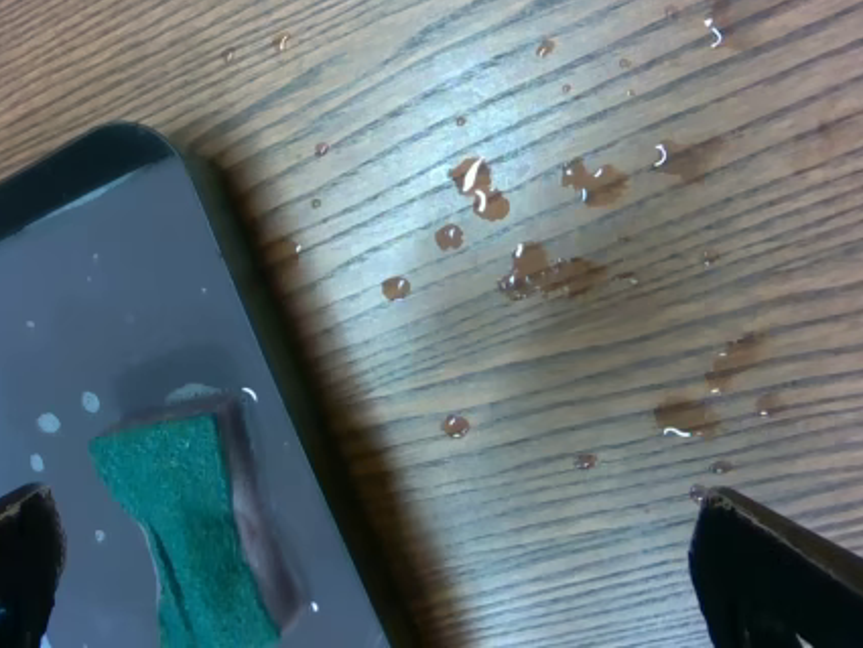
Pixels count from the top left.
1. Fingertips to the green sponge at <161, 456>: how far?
I'd put it at 7.1 inches.
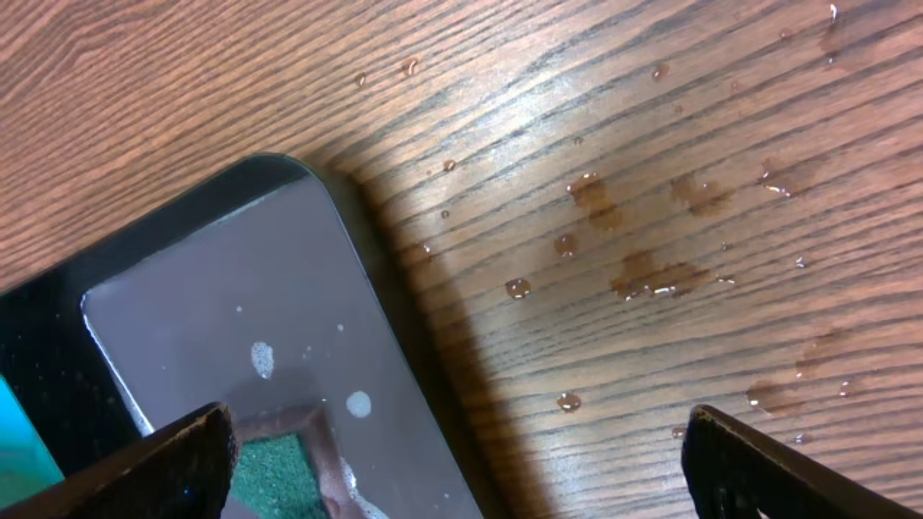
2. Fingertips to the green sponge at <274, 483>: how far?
I'd put it at 6.2 inches.
